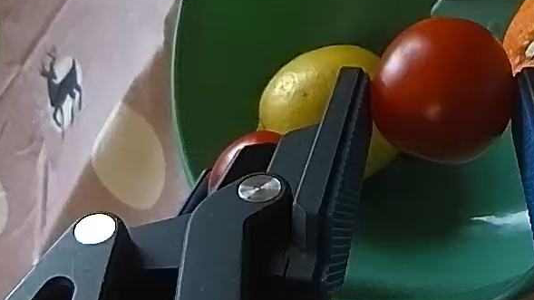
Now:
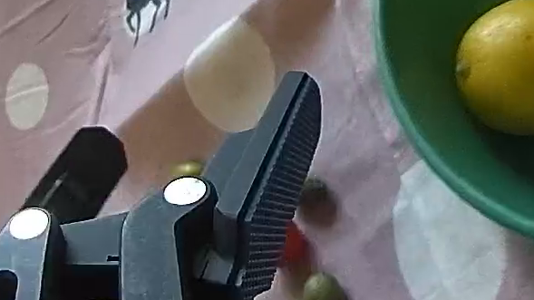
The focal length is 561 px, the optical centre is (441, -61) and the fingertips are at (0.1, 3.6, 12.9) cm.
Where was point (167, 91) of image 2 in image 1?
[83, 182]
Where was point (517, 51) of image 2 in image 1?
[295, 110]
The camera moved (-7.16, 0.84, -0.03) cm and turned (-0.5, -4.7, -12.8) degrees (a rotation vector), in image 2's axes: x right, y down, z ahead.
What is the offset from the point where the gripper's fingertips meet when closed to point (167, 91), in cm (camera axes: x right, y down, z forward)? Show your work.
Match in image 1: (83, 182)
Lens distortion: too large to triangulate
Depth by eye ≈ 31.9 cm
Right of the camera ≈ -17.6 cm
Down from the camera ≈ 9.8 cm
Offset = (right, down, depth) - fingertips = (-17.6, 9.8, 31.9) - (0.1, 3.6, 12.9) = (-17.7, 6.2, 19.0) cm
Between the fingers? no
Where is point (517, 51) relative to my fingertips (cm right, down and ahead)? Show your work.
Match in image 1: (295, 110)
Lens distortion: noticeable, but triangulation still works here
With the camera's turn undone = (295, 110) rotated by (0.5, 4.7, 12.8) degrees = (310, 71)
Parallax in x = 310 - 517 = -207 px
Pixels from centre = 310 - 441 = -131 px
Depth = (focal length · move right - pixels from centre · move ahead) / parallax = (561 · (-7.16) - (-131) · (-0.03)) / (-207) = (-4016.76 - 3.93) / (-207) = -4020.69 / (-207) = 19.4 cm
Right of the camera = (x - centre x) · depth / focal length = (517 - 441) · 19.4 / 561 = 2.6 cm
Down from the camera = (y - centre y) · depth / focal length = (51 - (-61)) · 19.4 / 561 = 3.9 cm
Offset = (right, down, depth) - fingertips = (2.6, 3.9, 19.4) - (0.1, 3.6, 12.9) = (2.5, 0.3, 6.5) cm
Between the fingers? no
